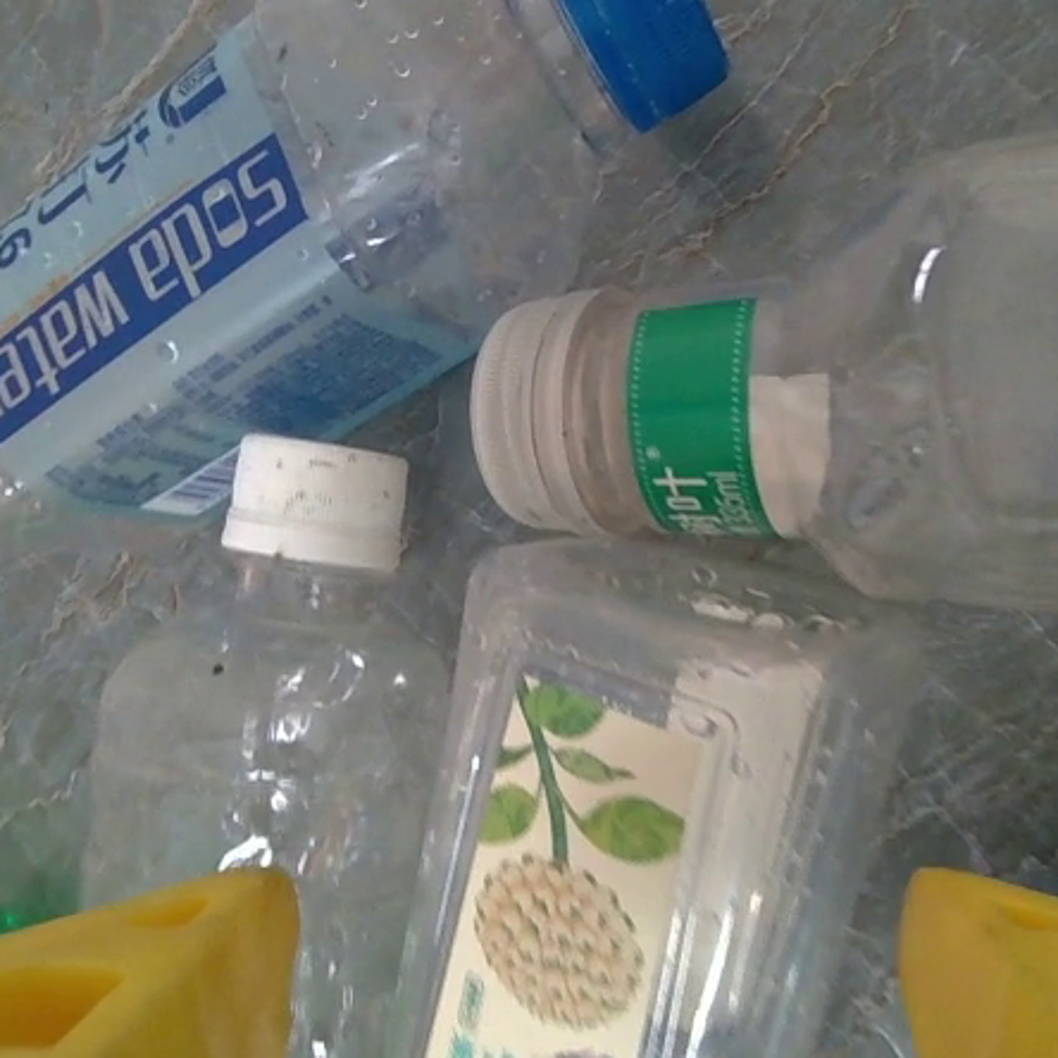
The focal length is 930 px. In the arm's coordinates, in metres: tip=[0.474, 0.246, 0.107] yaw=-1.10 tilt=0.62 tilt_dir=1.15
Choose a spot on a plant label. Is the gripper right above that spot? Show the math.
Plant label: at (637, 885)
Where the gripper would land: (666, 863)
Error right in the picture ≈ -0.004 m
Error up in the picture ≈ -0.004 m
Picture right, in the arm's axes = (cos(yaw), sin(yaw)) = (cos(-1.10), sin(-1.10)) = (0.454, -0.891)
Picture up, in the arm's axes = (-sin(yaw), cos(yaw)) = (0.891, 0.454)
Move = error right × picture right + error up × picture up = -0.004 × (0.454, -0.891) + (-0.004) × (0.891, 0.454) = (-0.005, 0.002) m
Goal = tip + move = (0.474, 0.246) + (-0.005, 0.002) = (0.469, 0.248) m
Distance to move = √((-0.005)² + 0.002²) = 0.005 m
Lined up (within 0.02 m)? 0.005 < 0.02, so yes
